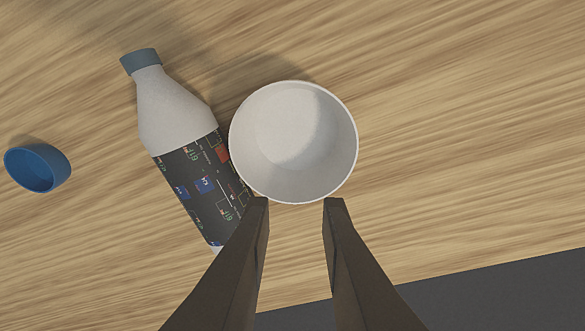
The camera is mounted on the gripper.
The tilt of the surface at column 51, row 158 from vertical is 2 degrees.
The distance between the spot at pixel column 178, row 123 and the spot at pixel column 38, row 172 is 24.9 cm.
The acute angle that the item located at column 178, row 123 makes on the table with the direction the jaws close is 69 degrees.
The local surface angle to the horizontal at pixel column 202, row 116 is 73 degrees.
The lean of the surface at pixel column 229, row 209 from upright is 53 degrees.
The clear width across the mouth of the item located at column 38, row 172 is 5.5 cm.
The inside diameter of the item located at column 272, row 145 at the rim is 11.0 cm.
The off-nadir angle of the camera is 25 degrees.
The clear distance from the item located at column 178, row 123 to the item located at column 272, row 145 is 0.9 cm.
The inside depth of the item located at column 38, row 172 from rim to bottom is 1.9 cm.
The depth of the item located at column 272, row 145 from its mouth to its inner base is 5.3 cm.
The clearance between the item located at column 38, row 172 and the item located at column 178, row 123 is 14.1 cm.
